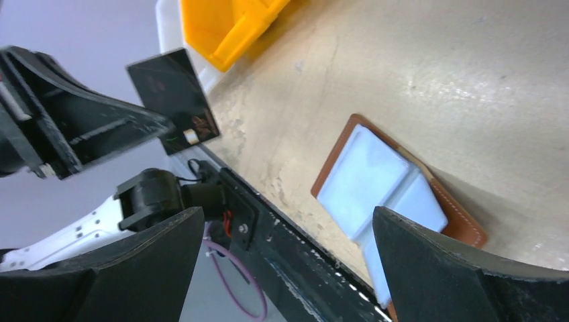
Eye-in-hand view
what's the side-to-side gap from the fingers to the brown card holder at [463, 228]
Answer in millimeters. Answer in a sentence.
To line the gripper up with the brown card holder at [463, 228], it needs to move 125 mm to the right.
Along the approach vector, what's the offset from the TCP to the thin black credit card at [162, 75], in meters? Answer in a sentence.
Looking down the gripper's axis, the fingertips are behind the thin black credit card at [162, 75] by 0.146 m.
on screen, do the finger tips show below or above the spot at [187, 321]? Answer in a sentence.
The finger tips appear above the spot at [187, 321] in the picture.
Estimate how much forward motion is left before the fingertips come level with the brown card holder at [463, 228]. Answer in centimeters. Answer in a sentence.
For the fingertips to be even with the brown card holder at [463, 228], the arm must advance 2.5 cm.
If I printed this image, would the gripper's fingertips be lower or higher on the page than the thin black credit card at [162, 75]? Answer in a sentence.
In the image, the gripper's fingertips appear lower than the thin black credit card at [162, 75].
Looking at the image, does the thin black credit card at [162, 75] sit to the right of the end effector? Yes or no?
no
